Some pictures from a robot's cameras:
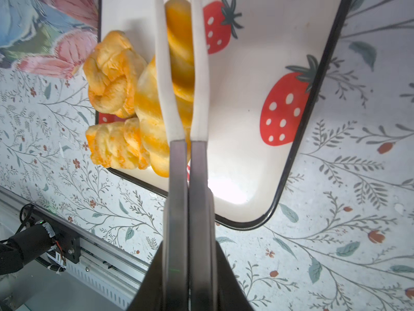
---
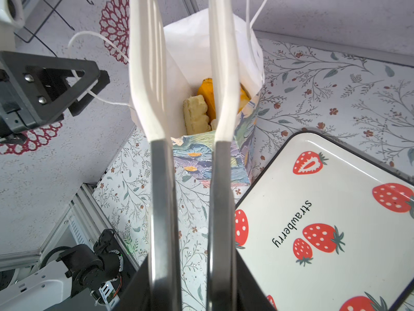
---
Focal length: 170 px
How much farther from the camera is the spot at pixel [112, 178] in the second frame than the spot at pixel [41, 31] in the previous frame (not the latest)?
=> 40.5 centimetres.
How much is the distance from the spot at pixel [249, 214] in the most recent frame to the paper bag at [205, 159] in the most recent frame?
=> 20.6 centimetres.
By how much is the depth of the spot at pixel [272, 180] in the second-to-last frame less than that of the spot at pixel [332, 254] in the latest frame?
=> 14.6 centimetres.
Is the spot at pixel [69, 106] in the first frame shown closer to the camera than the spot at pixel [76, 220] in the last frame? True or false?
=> True.
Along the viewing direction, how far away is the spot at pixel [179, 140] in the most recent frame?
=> 20.9 centimetres.
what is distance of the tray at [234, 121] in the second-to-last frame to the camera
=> 19.7 centimetres.
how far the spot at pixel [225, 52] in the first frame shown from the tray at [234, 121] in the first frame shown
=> 6.9 centimetres.
